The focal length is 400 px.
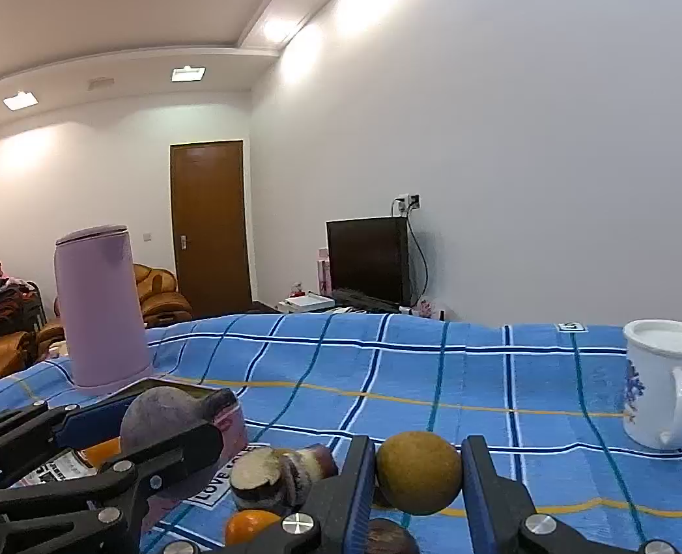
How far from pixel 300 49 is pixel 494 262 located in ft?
9.053

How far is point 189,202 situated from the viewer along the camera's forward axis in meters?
4.319

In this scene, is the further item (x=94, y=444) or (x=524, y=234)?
(x=524, y=234)

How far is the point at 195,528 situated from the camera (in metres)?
0.224

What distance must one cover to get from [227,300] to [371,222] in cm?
293.1

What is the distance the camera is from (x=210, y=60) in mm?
3553

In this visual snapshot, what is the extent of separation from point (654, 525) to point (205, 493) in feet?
1.059

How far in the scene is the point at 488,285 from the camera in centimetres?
161.8

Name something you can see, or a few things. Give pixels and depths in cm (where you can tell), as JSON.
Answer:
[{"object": "round brownish-yellow fruit", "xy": [418, 470], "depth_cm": 9.9}, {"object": "purple fruit", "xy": [163, 417], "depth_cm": 14.8}, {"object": "mug", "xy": [671, 391], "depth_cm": 22.2}, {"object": "dark brown half-shell", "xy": [389, 549], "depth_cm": 17.3}, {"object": "orange", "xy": [251, 526]}]

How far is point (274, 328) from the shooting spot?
1.804 ft

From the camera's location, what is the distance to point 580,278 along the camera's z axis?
47.99 inches

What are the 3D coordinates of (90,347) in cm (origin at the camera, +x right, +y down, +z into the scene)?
(-36.3, 8.1, 48.6)

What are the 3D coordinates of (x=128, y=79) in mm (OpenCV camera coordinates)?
(-2363, -2193, 3514)

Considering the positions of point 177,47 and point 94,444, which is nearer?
point 94,444

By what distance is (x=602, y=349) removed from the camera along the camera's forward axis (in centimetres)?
36.3

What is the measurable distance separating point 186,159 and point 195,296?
1.570 m

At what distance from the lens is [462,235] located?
1.732 m

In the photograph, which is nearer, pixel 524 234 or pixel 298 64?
pixel 524 234
